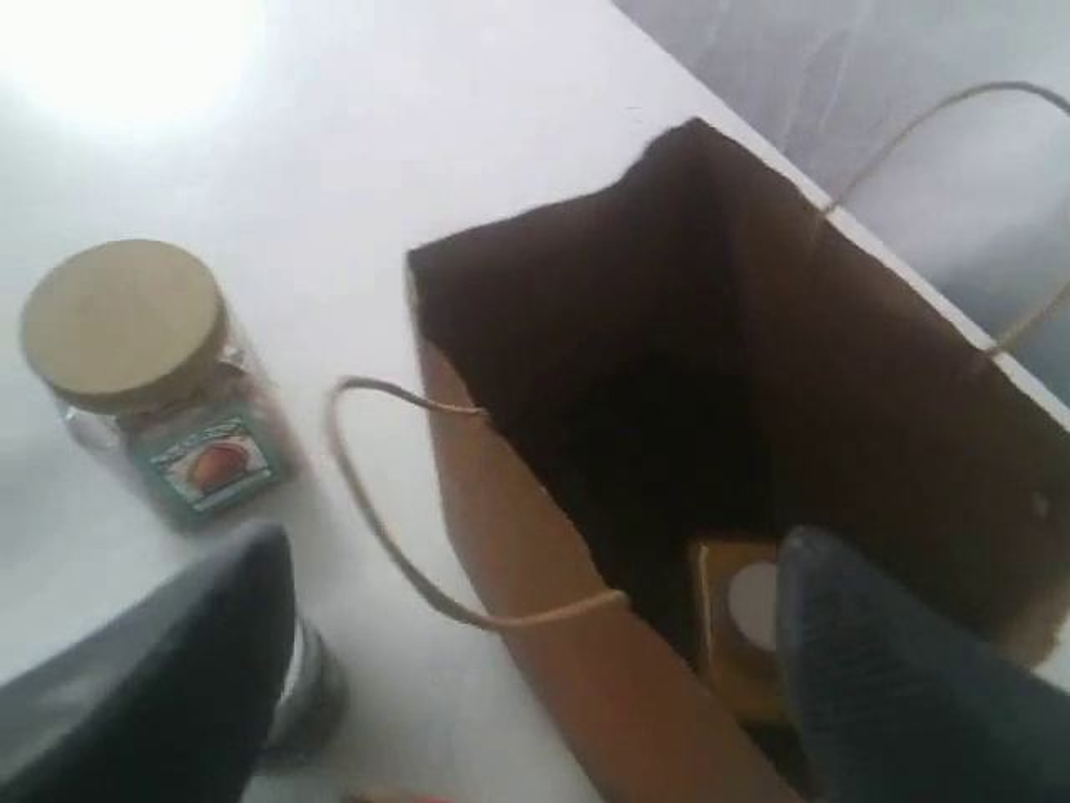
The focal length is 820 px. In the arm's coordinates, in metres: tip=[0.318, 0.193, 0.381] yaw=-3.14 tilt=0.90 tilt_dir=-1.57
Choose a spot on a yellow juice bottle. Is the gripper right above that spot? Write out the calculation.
Yellow juice bottle: pixel (744, 628)
Going straight down, the gripper lands at: (516, 793)
Offset right in the picture ~ 0.096 m
Offset up in the picture ~ 0.053 m
Picture right, in the arm's axes = (cos(yaw), sin(yaw)) = (cos(-3.14), sin(-3.14)) = (-1.000, -0.002)
Picture up, in the arm's axes = (-sin(yaw), cos(yaw)) = (0.002, -1.000)
Move = offset right * picture right + offset up * picture up = 0.096 * (-1.000, -0.002) + 0.053 * (0.002, -1.000) = (-0.096, -0.053) m
Goal = tip + move = (0.318, 0.193) + (-0.096, -0.053) = (0.222, 0.140) m
Length of the move = sqrt((-0.096)**2 + (-0.053)**2) = 0.110 m
Lined up (within 0.02 m)? 0.110 >= 0.02, so no
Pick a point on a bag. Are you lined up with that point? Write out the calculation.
Bag: pixel (504, 485)
Going straight down, the gripper lands at: (516, 793)
Offset right in the picture ~ -0.006 m
Offset up in the picture ~ 0.075 m
Picture right, in the arm's axes = (cos(yaw), sin(yaw)) = (cos(-3.14), sin(-3.14)) = (-1.000, -0.002)
Picture up, in the arm's axes = (-sin(yaw), cos(yaw)) = (0.002, -1.000)
Move = offset right * picture right + offset up * picture up = -0.006 * (-1.000, -0.002) + 0.075 * (0.002, -1.000) = (0.006, -0.075) m
Goal = tip + move = (0.318, 0.193) + (0.006, -0.075) = (0.324, 0.118) m
Length of the move = sqrt(0.006**2 + (-0.075)**2) = 0.075 m
Lined up (within 0.02 m)? 0.075 >= 0.02, so no
